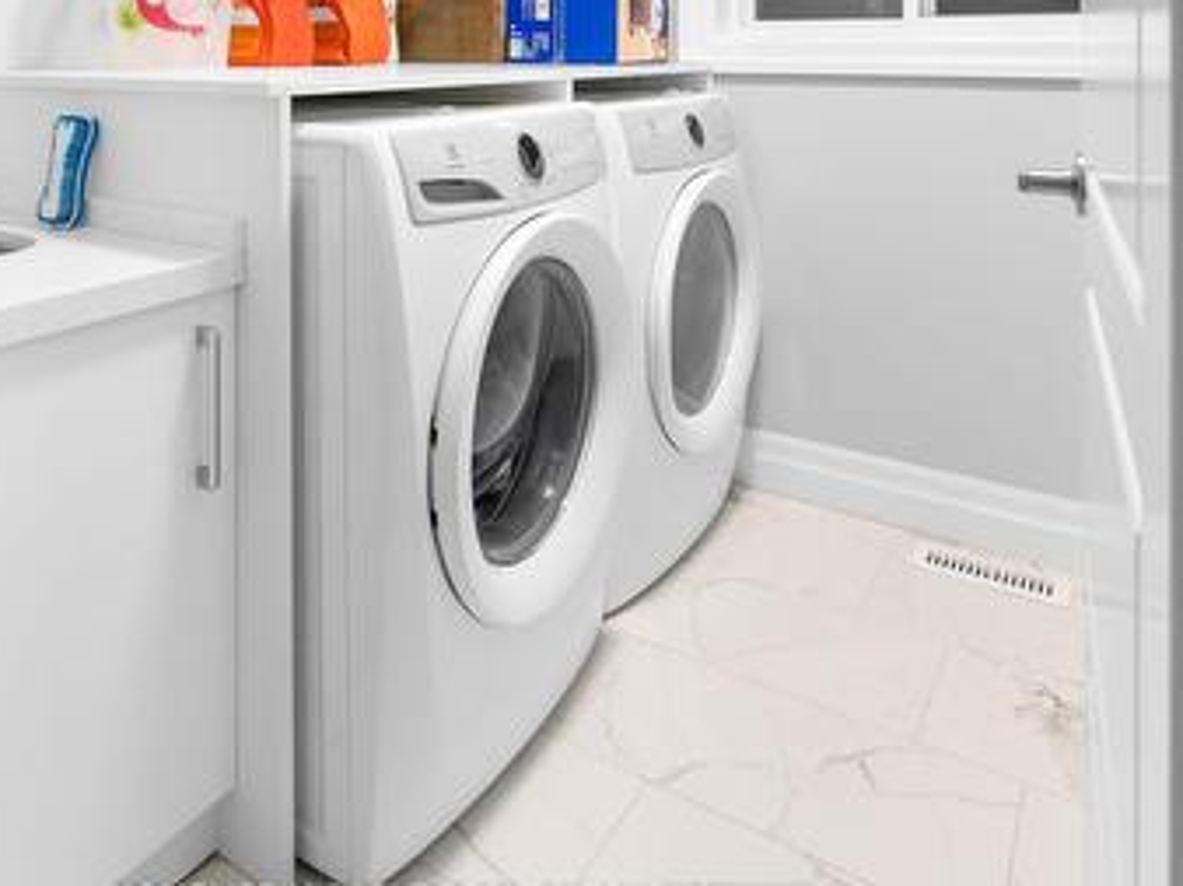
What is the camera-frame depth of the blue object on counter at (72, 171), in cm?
154.4
